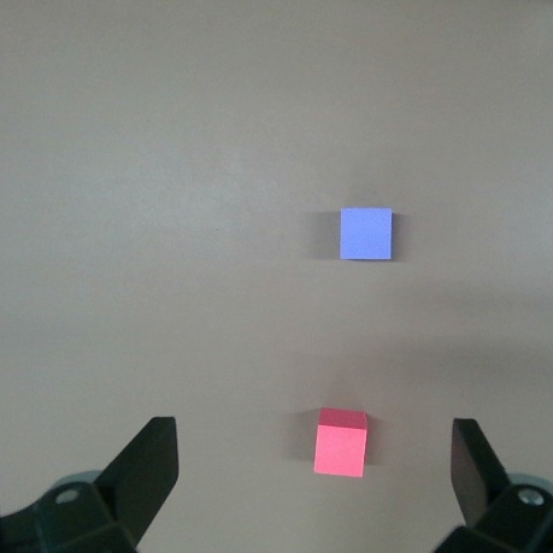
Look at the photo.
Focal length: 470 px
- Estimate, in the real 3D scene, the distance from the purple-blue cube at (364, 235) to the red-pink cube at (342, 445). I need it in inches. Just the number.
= 10.1
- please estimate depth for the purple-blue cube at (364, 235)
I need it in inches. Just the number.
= 21.9
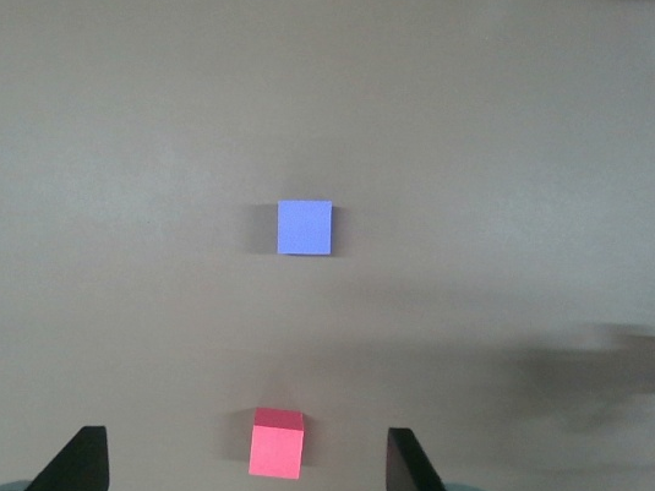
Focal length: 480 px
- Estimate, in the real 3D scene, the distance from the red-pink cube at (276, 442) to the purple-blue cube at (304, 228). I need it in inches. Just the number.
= 10.0
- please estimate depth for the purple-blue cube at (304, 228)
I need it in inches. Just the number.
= 21.2
